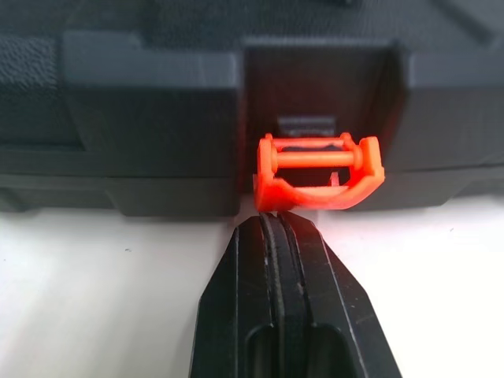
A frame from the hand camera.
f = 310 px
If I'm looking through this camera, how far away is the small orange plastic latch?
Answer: 7.1 cm
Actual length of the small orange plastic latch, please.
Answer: 2.8 cm
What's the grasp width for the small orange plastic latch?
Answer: 1.7 cm
